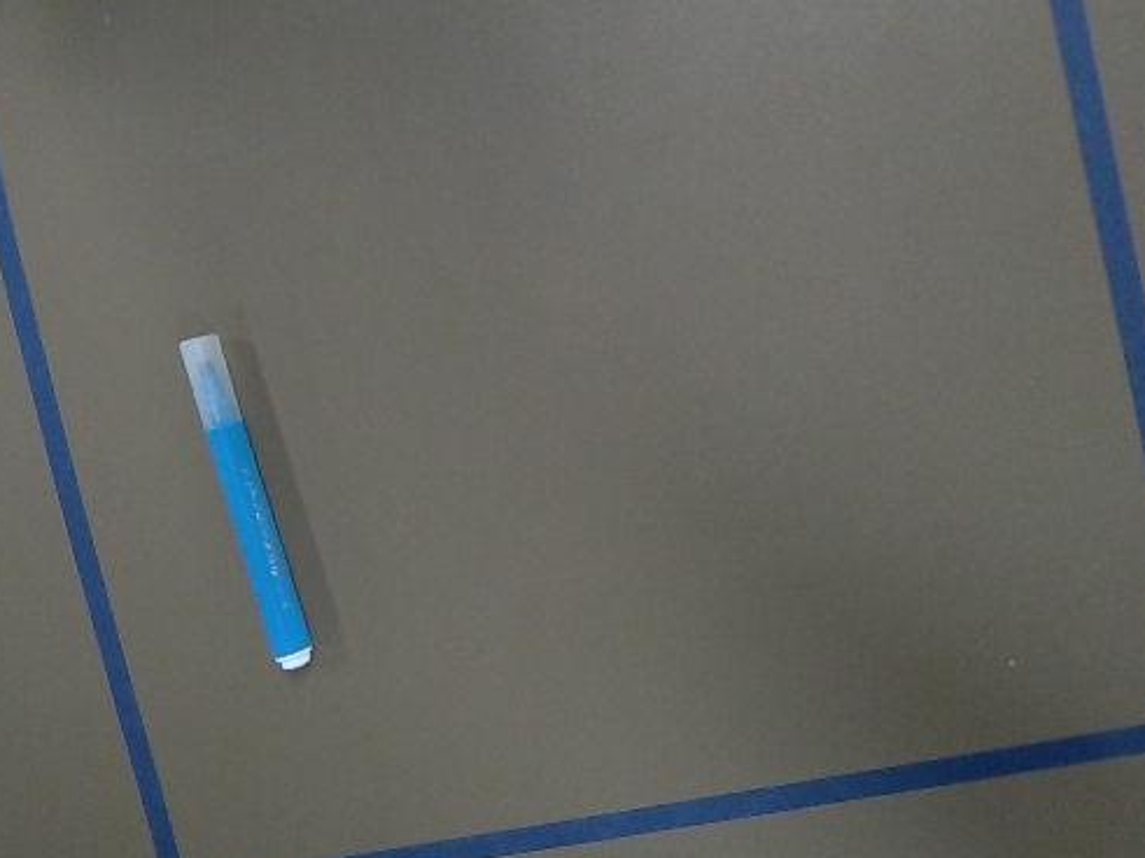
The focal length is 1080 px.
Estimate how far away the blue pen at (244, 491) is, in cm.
41.7
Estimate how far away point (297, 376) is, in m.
0.417
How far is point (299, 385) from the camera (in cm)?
41.7
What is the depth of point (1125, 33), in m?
0.354
